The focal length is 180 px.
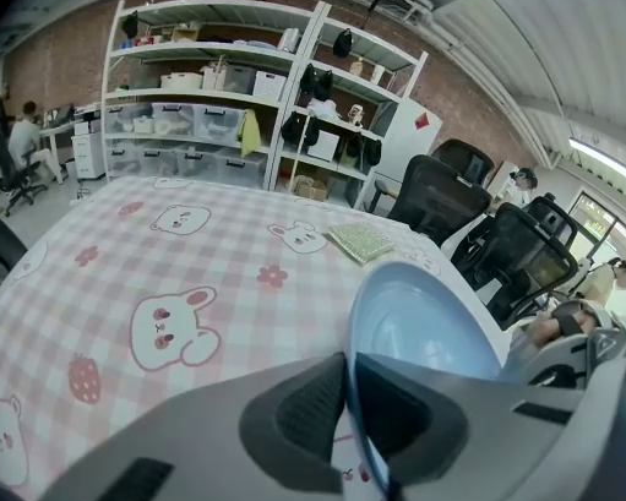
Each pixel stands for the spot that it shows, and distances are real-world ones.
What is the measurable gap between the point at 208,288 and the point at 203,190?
247 millimetres

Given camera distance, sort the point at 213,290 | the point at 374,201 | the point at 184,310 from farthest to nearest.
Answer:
the point at 374,201, the point at 213,290, the point at 184,310

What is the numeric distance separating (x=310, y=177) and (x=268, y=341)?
2.269 m

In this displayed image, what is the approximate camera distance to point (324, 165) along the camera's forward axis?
175.9cm

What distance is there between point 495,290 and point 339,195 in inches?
78.94

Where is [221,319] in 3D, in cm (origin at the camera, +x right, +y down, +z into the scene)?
(-8.6, 6.1, 15.9)

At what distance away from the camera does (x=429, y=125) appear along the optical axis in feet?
4.859

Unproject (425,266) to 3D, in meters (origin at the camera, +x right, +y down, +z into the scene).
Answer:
(0.228, 0.031, 0.334)

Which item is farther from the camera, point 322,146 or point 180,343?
point 322,146

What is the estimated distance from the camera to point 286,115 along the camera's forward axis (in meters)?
1.441

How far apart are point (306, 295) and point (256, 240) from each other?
11.1 cm

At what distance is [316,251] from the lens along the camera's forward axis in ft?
0.908

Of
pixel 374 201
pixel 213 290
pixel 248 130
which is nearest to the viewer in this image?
pixel 213 290

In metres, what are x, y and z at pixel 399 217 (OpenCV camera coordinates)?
(0.486, -0.194, 0.970)

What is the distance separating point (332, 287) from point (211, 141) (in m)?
1.865

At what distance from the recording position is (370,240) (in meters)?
0.318

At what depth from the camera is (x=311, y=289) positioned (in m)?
0.216

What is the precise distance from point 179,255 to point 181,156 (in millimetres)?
1944

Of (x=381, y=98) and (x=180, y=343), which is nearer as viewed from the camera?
(x=180, y=343)

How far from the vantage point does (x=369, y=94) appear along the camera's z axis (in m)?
1.576

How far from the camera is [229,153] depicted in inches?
63.48

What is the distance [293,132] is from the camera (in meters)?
1.506

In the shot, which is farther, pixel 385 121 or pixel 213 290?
pixel 385 121
